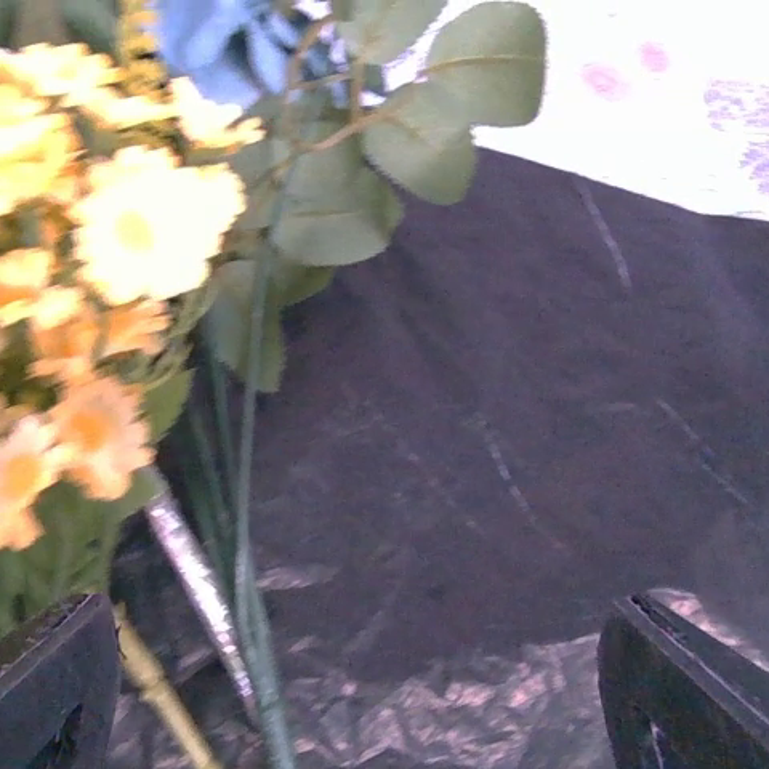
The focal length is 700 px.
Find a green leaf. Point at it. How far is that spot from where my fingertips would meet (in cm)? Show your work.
Where the fingertips would meet: at (362, 633), depth ≈ 9.5 cm
Green leaf: at (484, 60), depth ≈ 20.2 cm
Forward = object depth − fingertip depth = 20.2 − 9.5 = 10.7 cm
Right of the fingertips ≈ 3.8 cm
Down from the fingertips ≈ -12.9 cm
Distance = √(forward² + right² + down²) = √(10.7² + 3.8² + (-12.9)²) = 17.2 cm
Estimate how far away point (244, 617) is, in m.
0.202
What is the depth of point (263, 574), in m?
0.226
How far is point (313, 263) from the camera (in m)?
0.247
